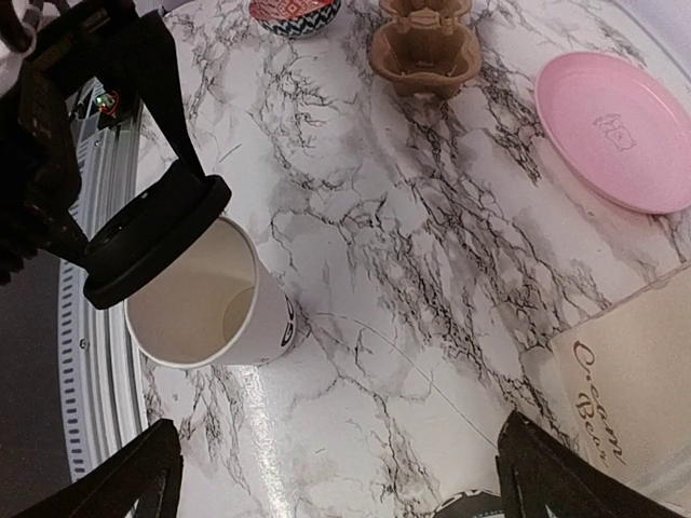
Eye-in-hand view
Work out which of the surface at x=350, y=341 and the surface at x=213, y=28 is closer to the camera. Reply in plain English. The surface at x=350, y=341 is in front.
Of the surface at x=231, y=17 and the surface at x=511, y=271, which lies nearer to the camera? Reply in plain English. The surface at x=511, y=271 is closer to the camera.
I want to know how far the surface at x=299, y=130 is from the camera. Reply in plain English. That's 0.353 metres.
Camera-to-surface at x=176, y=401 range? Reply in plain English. It's roughly 0.278 metres from the lens.
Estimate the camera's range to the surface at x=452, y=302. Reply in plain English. That's 0.267 metres.
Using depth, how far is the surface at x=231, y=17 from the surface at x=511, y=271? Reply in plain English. Around 0.517 metres, point to point.
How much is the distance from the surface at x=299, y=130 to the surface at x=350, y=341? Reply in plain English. 0.210 metres
